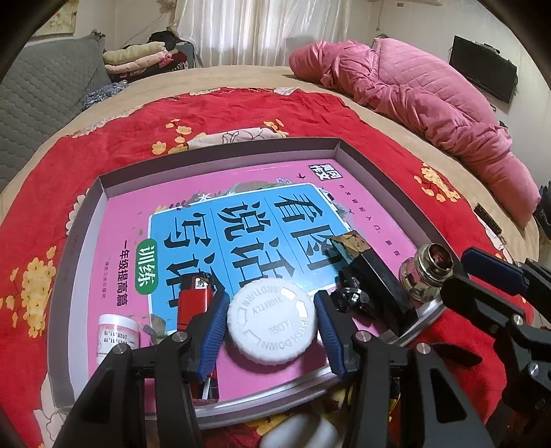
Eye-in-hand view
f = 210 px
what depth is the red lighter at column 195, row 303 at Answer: 11.5 cm
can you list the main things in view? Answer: tray, white round lid, blue printed card, red and black items, black gripper fingers, patterned cloth
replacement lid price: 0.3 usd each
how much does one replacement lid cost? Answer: 0.3 usd
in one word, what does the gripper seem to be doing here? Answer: grasping
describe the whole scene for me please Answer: a grey-rimmed tray with a pink inside sits on a red cloth with yellow flowers, holding a blue printed card and a few small items. black gripper fingers are around a white round lid near the front. behind it there's a grey couch, a rolled-up pink blanket and a curtained window.
